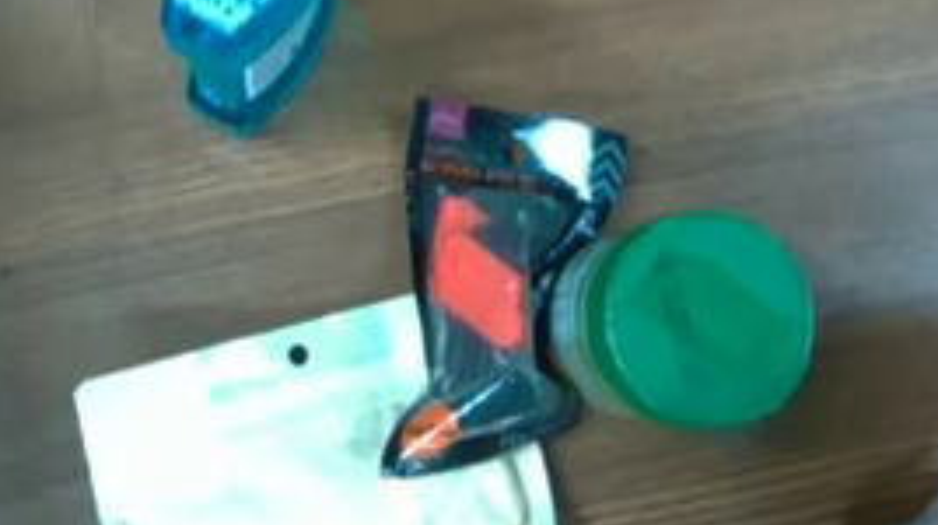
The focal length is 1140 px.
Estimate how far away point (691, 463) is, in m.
0.42
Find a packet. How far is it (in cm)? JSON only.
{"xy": [512, 176], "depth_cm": 41.0}
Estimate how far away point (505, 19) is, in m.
0.45
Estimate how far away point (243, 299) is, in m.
0.42
